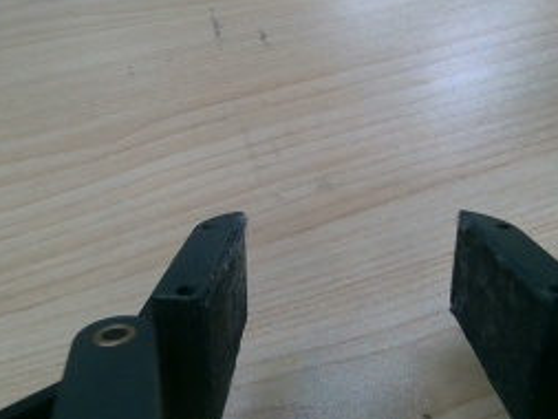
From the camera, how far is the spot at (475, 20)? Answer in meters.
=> Close to 0.223 meters.
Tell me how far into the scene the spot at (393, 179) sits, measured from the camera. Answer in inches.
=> Around 6.5 inches.
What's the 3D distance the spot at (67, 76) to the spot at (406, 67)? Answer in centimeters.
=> About 15.6 centimeters apart.
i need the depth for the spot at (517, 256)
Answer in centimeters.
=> 8.0 centimeters or so.
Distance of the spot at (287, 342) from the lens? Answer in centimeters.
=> 13.2 centimeters from the camera.
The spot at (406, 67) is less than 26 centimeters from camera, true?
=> yes
